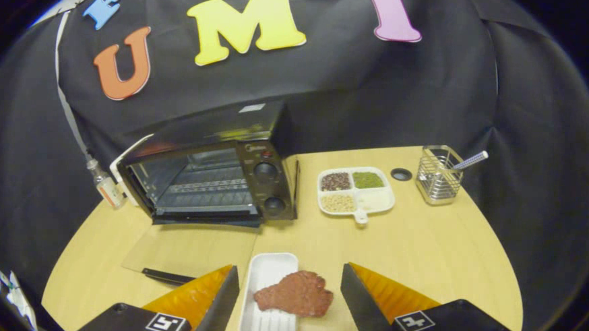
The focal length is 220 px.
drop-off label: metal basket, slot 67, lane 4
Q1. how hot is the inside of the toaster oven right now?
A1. Can't tell the oven's temperature from a photo.

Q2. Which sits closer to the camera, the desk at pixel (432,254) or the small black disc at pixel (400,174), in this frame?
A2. The desk.

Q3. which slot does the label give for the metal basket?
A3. The label puts the metal basket in slot 67.

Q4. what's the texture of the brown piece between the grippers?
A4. rough and bumpy

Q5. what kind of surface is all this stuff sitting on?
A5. light wood-look tabletop

